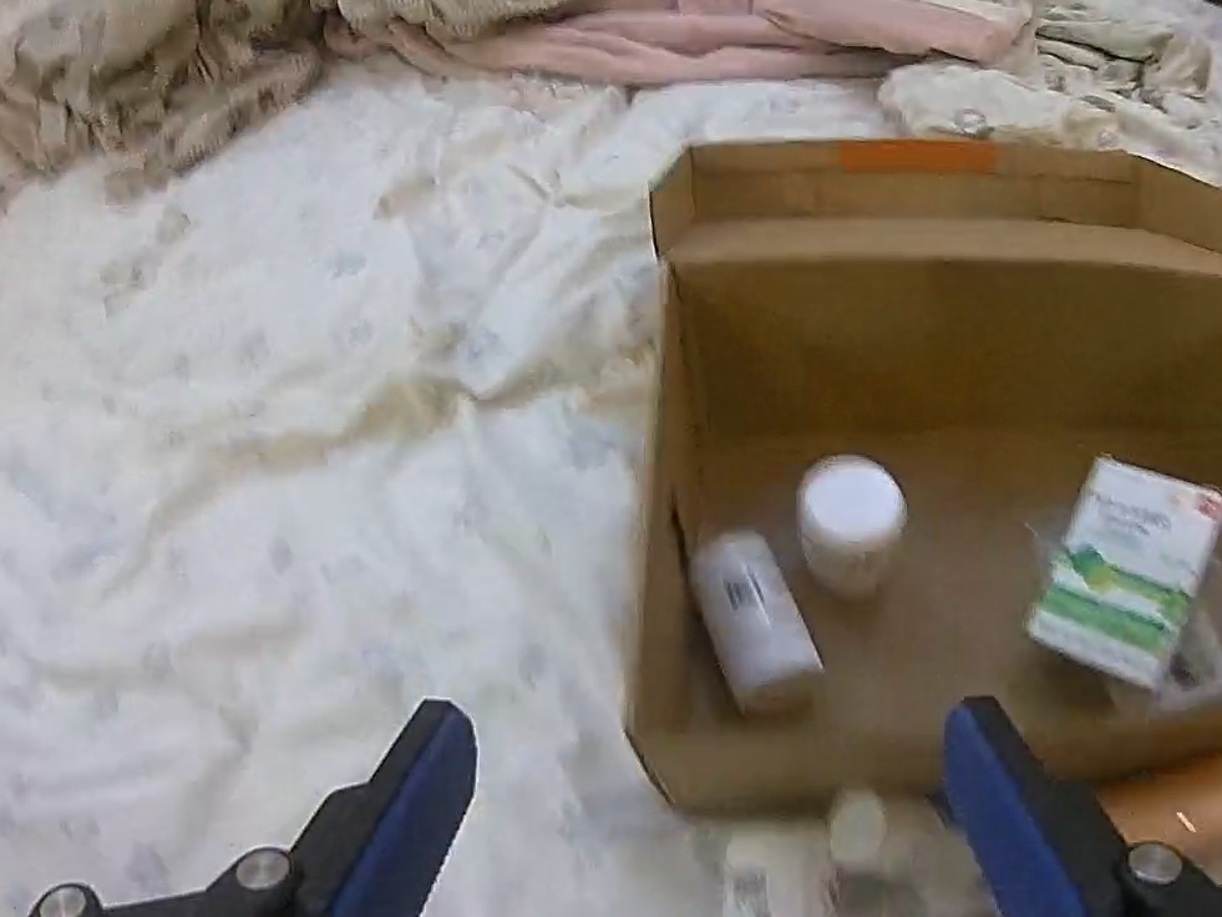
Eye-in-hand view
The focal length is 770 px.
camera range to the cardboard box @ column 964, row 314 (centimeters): 30.1
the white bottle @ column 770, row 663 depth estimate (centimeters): 25.6
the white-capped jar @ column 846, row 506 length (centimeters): 5.5
